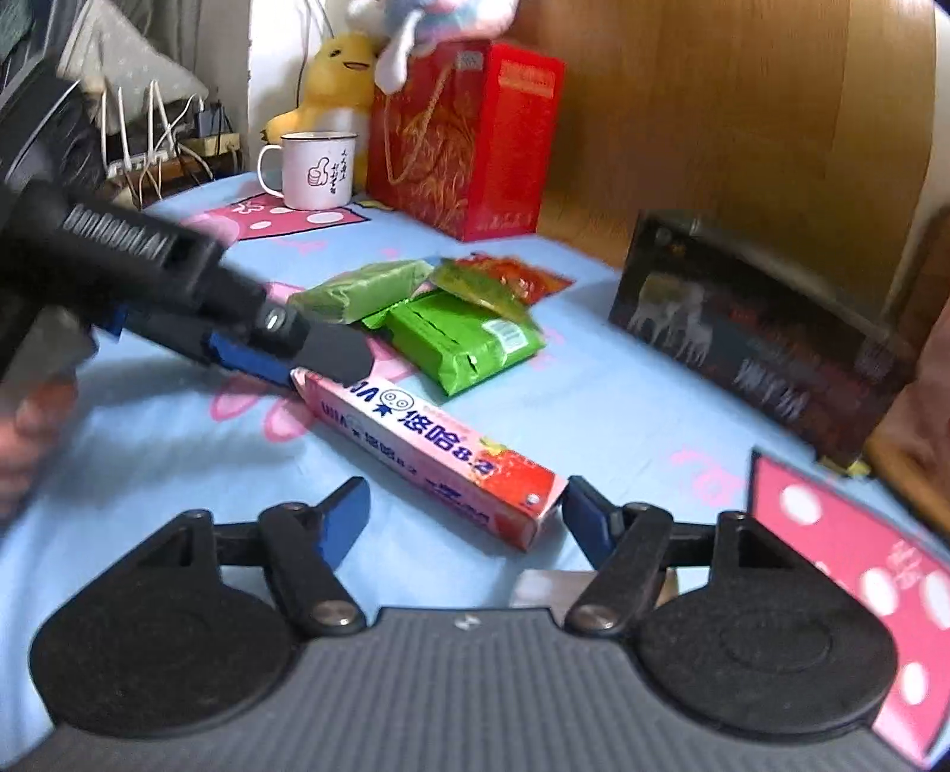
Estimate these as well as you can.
Question: Left or right: which way does the white mug near (315,170) travel to reach the bright green packet near (464,342) in this shot?
[A] right
[B] left
Answer: A

Question: In the wrist camera's frame, what's the left/right, up/down and forward/back translation from the small red-green packet near (505,279) to the wooden board near (743,107)?
[A] right 219 millimetres, down 171 millimetres, back 35 millimetres
[B] left 219 millimetres, up 171 millimetres, back 35 millimetres
[C] left 219 millimetres, down 171 millimetres, back 35 millimetres
[D] right 219 millimetres, up 171 millimetres, back 35 millimetres
Answer: D

Question: The wooden board near (743,107): which way does the red gift bag near (464,131) have to move to get there, right or left?
[A] right
[B] left
Answer: A

Question: Quick check: is the long pink candy box near (434,452) less than 20 millimetres wide?
[A] Yes
[B] No
Answer: B

